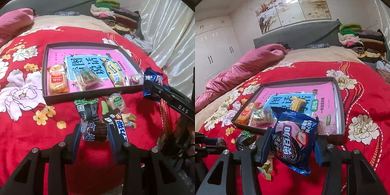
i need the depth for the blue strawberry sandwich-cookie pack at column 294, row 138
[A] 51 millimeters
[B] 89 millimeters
B
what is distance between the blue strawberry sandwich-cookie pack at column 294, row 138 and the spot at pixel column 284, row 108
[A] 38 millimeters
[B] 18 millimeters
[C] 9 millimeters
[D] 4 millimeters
A
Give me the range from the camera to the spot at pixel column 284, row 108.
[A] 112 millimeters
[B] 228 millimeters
A
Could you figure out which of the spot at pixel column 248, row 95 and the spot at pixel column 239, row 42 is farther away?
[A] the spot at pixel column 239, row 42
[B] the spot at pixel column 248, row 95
A
